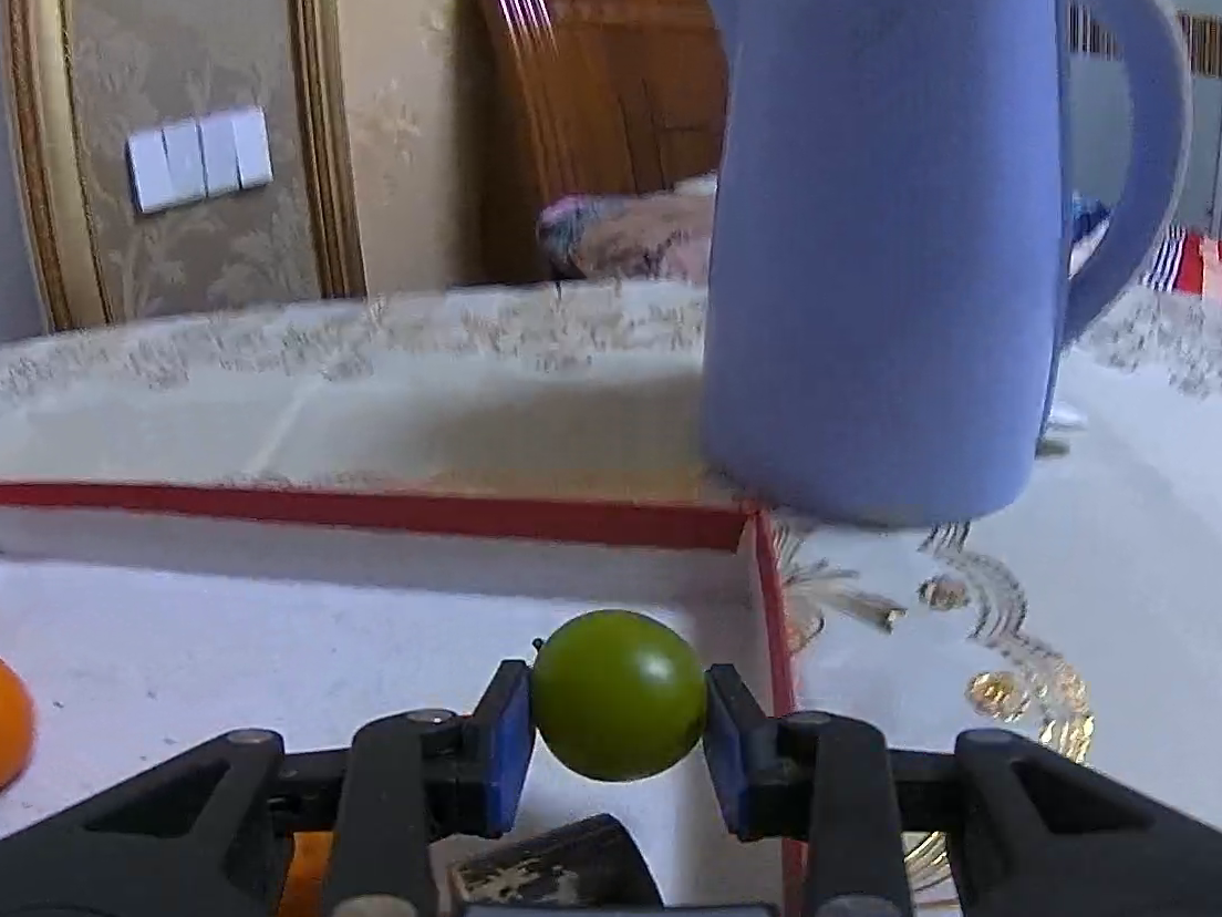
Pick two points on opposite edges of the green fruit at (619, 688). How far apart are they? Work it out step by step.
Physical size ≈ 2.8 cm
Edges: (619, 610), (619, 780)
Apparent size = 780 - 610 = 170 px
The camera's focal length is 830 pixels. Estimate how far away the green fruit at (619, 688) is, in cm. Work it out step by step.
Distance from the camera = focal length · physical size / apparent size = 830 · 2.8 / 170 = 13.7 cm
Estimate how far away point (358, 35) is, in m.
0.931
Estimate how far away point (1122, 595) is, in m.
0.245
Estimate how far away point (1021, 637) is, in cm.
23.2
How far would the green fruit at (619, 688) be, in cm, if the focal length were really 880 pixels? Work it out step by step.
Distance from the camera = focal length · physical size / apparent size = 880 · 2.8 / 170 = 14.5 cm
